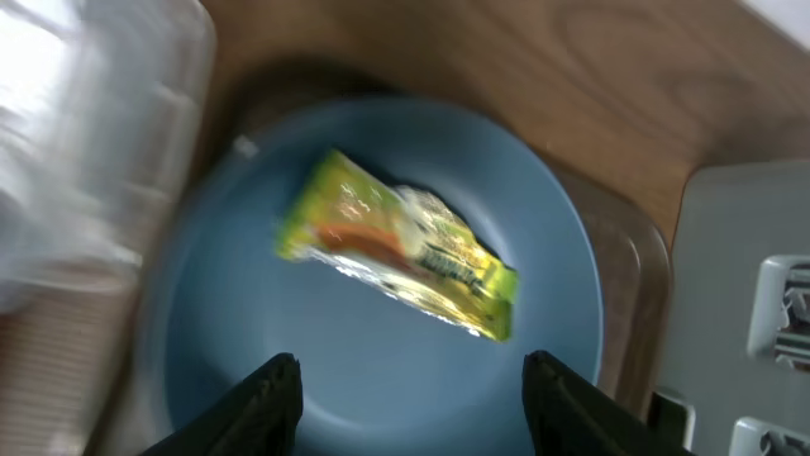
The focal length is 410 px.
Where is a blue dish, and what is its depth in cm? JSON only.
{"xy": [411, 384], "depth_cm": 22.6}
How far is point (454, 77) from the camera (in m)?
0.243
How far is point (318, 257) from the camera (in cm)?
19.5
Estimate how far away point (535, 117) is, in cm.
26.2
